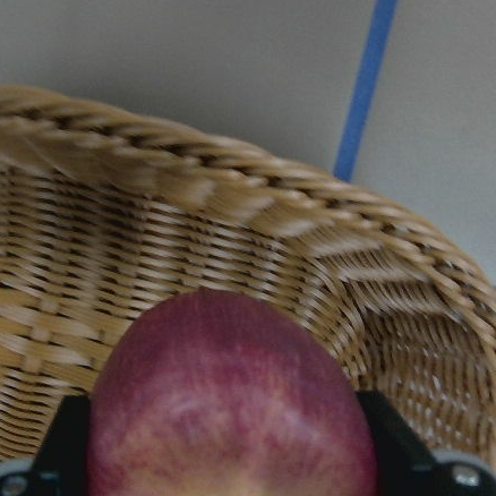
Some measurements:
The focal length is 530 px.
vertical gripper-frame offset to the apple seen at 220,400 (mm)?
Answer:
up: 19 mm
